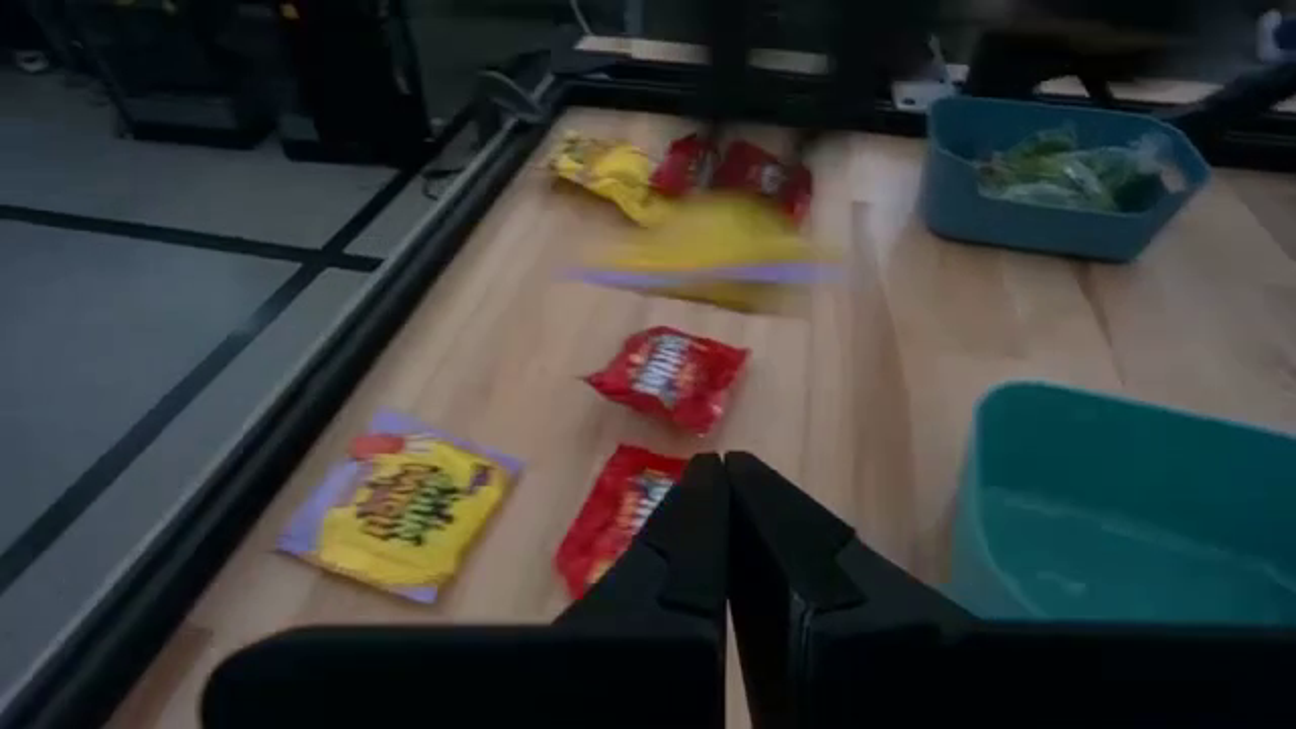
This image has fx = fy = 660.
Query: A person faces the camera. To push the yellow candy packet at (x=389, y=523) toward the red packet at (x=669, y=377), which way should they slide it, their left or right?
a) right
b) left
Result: b
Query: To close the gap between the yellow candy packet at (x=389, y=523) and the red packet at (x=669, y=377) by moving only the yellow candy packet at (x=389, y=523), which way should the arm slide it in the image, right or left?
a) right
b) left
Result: a
